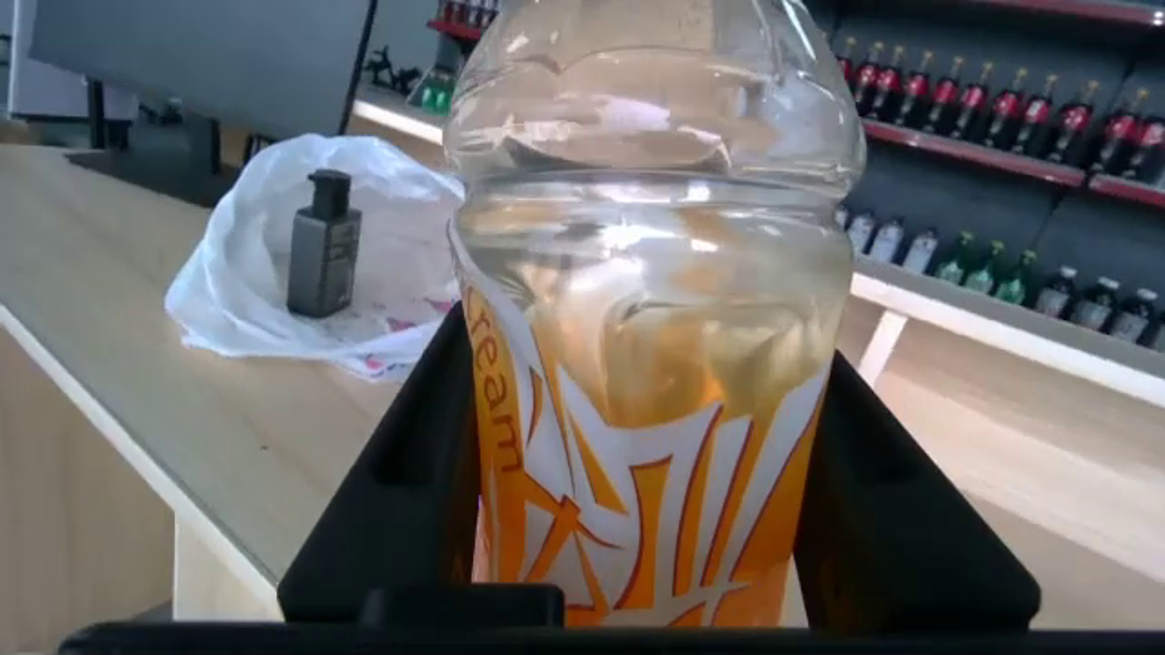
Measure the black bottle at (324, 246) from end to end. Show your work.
Real size ≈ 14.8 cm
Opposite edges: (316, 318), (333, 171)
Size in pixels = √((333 − 316)² + (318 − 171)²) = 148 px
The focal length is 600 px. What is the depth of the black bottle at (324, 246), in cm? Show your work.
Depth = focal length × real size / size in pixels = 600 × 14.8 / 148 = 60.0 cm
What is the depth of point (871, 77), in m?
1.813
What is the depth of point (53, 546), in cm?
109.7
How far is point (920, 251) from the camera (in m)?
1.826
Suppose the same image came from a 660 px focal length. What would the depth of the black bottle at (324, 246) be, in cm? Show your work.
Depth = focal length × real size / size in pixels = 660 × 14.8 / 148 = 66.0 cm
